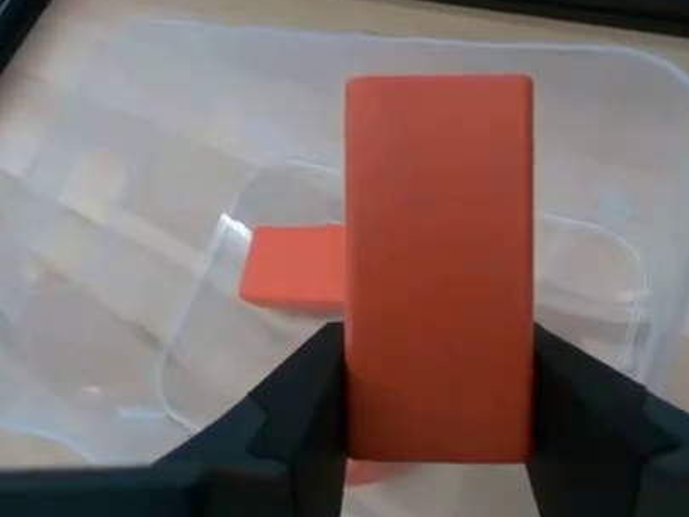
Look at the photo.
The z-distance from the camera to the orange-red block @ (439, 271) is 8.4cm.
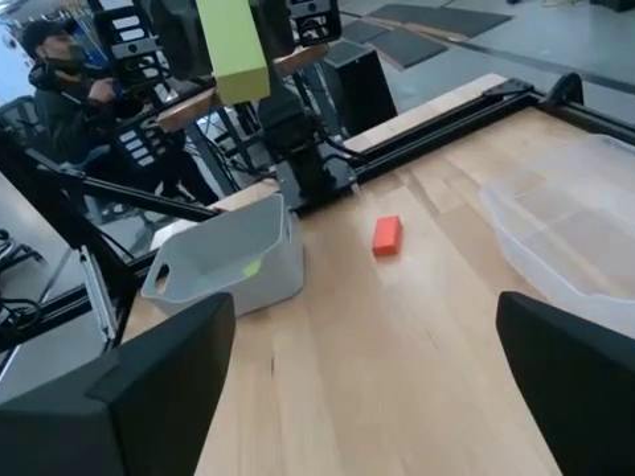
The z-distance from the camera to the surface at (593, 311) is 30.7cm.
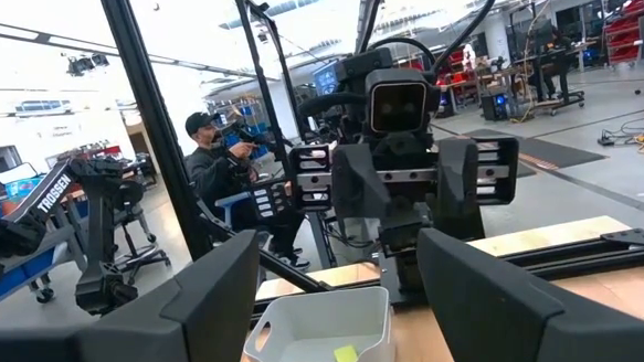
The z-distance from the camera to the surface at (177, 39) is 422.2cm.
